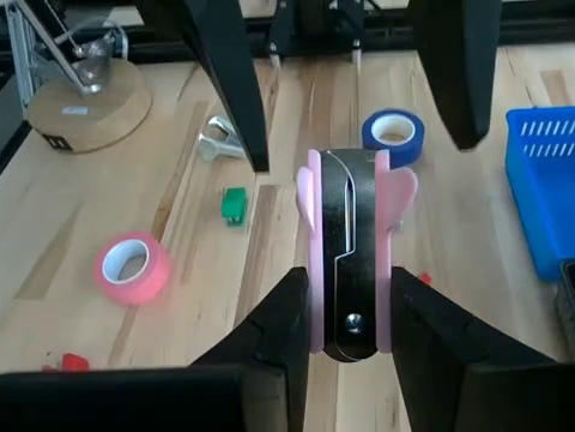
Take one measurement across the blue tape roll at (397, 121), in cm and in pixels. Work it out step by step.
Actual size ≈ 6.5 cm
Edge pixels: (369, 116), (419, 153)
Size in the image = √((419 - 369)² + (153 - 116)²) = 62 px
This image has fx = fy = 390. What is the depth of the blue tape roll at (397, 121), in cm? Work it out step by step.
Depth = focal length · actual size / size in the image = 390 · 6.5 / 62 = 40.9 cm
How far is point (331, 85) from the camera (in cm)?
48.7
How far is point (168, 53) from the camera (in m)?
0.547
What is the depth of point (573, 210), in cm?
34.5
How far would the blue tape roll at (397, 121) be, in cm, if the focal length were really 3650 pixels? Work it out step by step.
Depth = focal length · actual size / size in the image = 3650 · 6.5 / 62 = 382.7 cm
